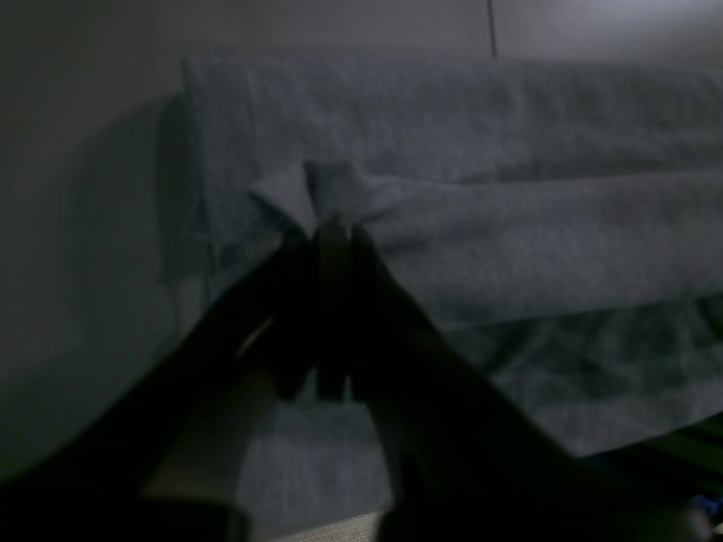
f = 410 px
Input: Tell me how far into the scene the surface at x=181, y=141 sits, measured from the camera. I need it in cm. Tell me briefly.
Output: It's roughly 14.7cm from the lens.
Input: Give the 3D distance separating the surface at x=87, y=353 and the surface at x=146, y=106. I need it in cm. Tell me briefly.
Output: That's roughly 9.2cm.
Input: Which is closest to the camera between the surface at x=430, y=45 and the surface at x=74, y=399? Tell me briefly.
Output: The surface at x=74, y=399, by the look of it.
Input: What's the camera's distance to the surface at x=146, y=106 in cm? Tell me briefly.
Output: Maybe 14.2cm.
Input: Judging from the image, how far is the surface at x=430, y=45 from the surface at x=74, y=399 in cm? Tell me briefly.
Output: About 20.1cm.
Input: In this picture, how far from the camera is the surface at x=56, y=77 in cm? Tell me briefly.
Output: That's 13.3cm.
